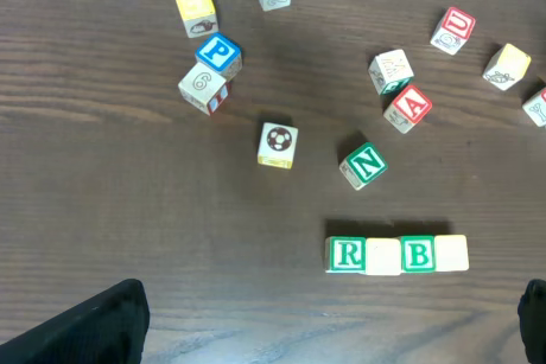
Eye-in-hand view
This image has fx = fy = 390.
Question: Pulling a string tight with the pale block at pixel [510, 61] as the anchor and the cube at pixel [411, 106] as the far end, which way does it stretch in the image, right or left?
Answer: left

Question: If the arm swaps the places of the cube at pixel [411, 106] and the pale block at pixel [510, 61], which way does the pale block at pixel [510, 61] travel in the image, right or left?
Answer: left

